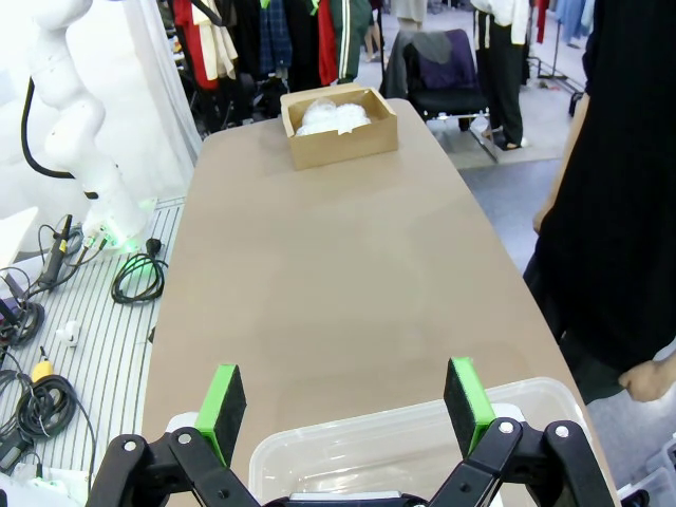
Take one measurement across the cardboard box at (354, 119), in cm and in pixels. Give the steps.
True span ~ 23.7 cm
Opposite edges: (286, 133), (393, 112)
Apparent span = sqrt((393 - 286)**2 + (133 - 112)**2) = 109 px
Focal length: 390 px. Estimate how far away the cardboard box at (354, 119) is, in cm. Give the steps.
Depth = focal length * true span / apparent span = 390 * 23.7 / 109 = 84.8 cm
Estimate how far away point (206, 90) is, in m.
2.01
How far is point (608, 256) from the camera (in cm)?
50.6
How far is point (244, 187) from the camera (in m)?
0.82
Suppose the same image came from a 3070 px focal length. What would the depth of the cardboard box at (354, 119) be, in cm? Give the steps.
Depth = focal length * true span / apparent span = 3070 * 23.7 / 109 = 667.5 cm
